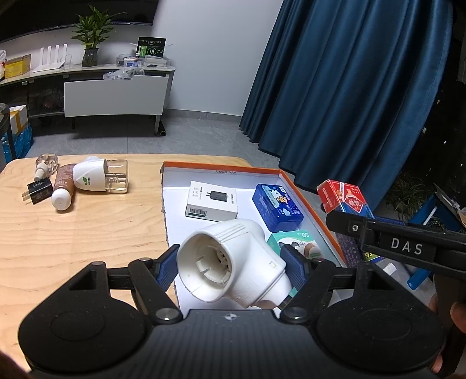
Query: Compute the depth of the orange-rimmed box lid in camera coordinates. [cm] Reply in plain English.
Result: The distance from the camera to the orange-rimmed box lid is 35.3 centimetres.
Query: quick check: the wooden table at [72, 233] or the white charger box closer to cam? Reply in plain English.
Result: In the comparison between the wooden table and the white charger box, the closer to the camera is the wooden table.
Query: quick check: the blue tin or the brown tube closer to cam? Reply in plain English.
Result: Depth-wise, of the blue tin and the brown tube, the nearer is the brown tube.
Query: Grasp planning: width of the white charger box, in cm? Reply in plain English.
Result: Side to side, the width of the white charger box is about 7.4 centimetres.
